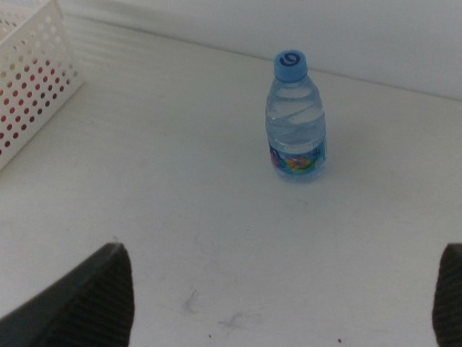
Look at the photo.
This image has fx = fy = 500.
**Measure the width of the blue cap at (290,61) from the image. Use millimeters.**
30 mm

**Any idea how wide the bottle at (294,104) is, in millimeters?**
60 mm

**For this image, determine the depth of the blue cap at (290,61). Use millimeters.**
467 mm

